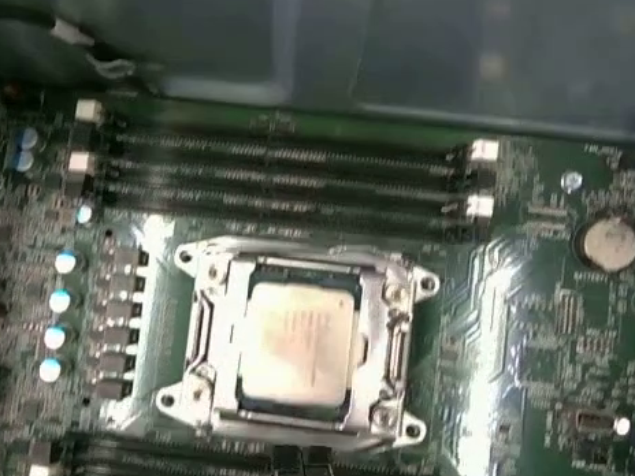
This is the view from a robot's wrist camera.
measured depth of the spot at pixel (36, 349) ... 20 centimetres
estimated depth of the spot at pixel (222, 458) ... 20 centimetres
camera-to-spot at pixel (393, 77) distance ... 19 centimetres
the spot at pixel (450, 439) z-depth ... 21 centimetres
